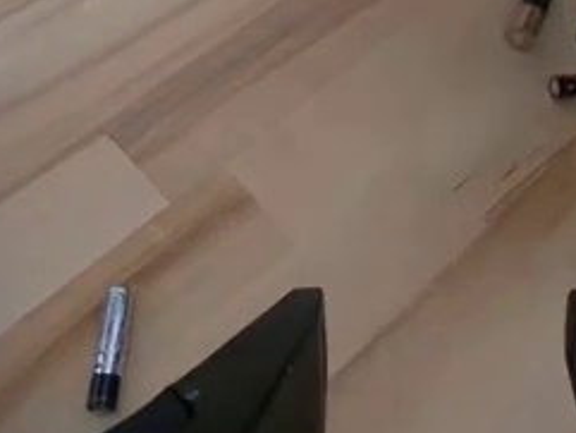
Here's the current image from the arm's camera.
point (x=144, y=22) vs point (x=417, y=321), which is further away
point (x=144, y=22)

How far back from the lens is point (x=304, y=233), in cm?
31.0 centimeters

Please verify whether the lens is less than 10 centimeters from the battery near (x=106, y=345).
no

